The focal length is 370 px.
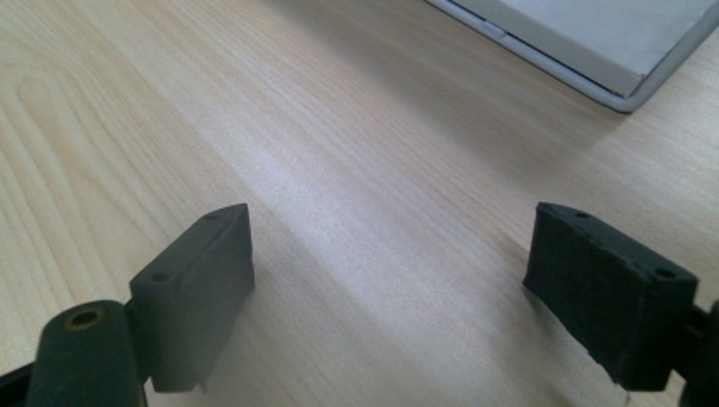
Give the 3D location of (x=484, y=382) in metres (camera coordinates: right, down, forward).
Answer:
(0.031, 0.044, 0.090)

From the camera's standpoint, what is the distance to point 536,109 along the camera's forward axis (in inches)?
5.23

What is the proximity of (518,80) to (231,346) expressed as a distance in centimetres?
13.4

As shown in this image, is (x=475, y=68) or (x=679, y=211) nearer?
(x=679, y=211)

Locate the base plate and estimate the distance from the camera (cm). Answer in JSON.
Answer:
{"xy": [594, 33], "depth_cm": 12.9}

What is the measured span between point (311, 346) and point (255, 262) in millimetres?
29

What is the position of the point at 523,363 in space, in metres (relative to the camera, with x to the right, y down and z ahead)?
(0.042, 0.040, 0.092)

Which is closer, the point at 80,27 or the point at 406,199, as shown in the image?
the point at 406,199

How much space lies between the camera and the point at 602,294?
0.223 feet

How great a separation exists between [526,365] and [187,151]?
12.1 cm

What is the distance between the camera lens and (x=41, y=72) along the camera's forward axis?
14.4cm

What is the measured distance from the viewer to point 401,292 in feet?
0.331

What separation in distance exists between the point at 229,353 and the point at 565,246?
0.273 feet

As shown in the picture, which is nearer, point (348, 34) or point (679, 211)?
point (679, 211)

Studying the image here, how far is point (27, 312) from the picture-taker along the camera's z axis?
0.323ft

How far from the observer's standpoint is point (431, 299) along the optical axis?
100mm

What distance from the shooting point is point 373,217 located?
11.2 cm

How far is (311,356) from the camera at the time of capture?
9.3cm
